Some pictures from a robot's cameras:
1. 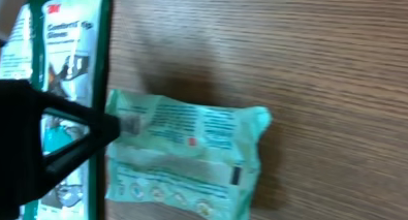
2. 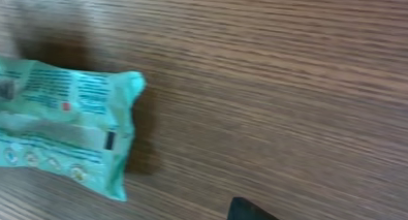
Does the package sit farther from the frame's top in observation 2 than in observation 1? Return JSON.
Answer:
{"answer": "no"}
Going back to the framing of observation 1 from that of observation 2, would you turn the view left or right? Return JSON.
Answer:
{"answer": "left"}
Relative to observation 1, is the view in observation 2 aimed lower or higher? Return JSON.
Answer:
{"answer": "lower"}
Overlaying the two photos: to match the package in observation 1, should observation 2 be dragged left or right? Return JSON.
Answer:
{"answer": "right"}
